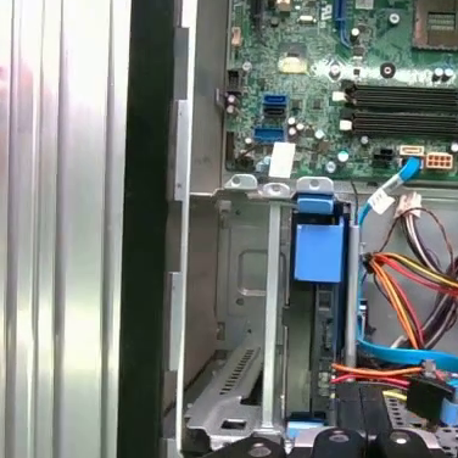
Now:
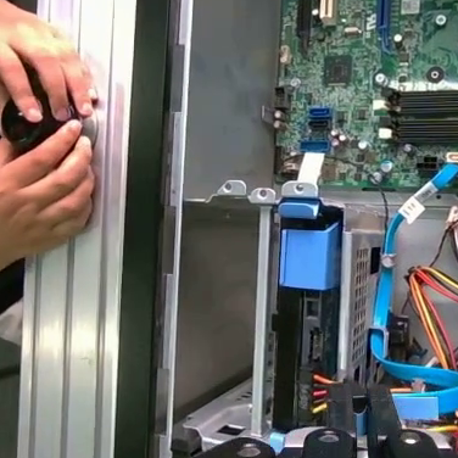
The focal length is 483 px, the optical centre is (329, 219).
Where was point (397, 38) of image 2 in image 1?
[355, 32]
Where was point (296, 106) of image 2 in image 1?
[248, 91]
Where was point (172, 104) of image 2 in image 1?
[176, 91]
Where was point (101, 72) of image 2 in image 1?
[1, 33]
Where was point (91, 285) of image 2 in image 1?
out of view
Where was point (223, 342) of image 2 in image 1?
[192, 337]
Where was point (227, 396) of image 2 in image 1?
[209, 390]
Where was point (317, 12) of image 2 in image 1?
out of view
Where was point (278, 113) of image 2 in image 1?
[231, 98]
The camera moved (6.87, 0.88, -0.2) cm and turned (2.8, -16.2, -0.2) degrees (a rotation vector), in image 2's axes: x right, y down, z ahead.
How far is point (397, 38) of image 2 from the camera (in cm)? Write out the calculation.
Match in image 1: (355, 32)
Lens distortion: small
With the camera's turn undone = (355, 32) rotated by (-2.8, 16.2, 0.2) degrees = (497, 49)
Parallax in x = 497 - 397 = 100 px
Pixels from centre = 497 - 329 = 168 px
Depth = (focal length × move right - pixels from centre × move ahead) / parallax = (483 × 6.87 - 168 × (-0.2)) / 100 = (3318.21 - (-33.6)) / 100 = 3351.81 / 100 = 33.5 cm
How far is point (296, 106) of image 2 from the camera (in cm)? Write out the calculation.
Match in image 1: (248, 91)
Lens distortion: small
With the camera's turn undone = (248, 91) rotated by (-2.8, 16.2, 0.2) degrees = (386, 117)
Parallax in x = 386 - 296 = 90 px
Pixels from centre = 386 - 329 = 57 px
Depth = (focal length × move right - pixels from centre × move ahead) / parallax = (483 × 6.87 - 57 × (-0.2)) / 90 = (3318.21 - (-11.4)) / 90 = 3329.61 / 90 = 37.0 cm
